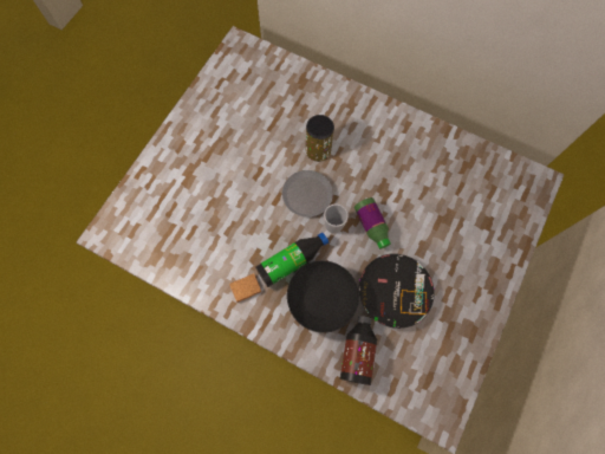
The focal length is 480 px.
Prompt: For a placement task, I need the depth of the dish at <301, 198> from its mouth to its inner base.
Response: 1.7 cm.

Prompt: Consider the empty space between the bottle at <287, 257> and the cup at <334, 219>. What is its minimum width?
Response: 1.6 cm.

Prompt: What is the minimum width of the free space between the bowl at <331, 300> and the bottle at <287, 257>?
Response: 1.0 cm.

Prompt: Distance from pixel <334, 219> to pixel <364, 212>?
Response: 7.9 cm.

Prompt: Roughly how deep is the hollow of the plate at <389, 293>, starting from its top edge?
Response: 2.1 cm.

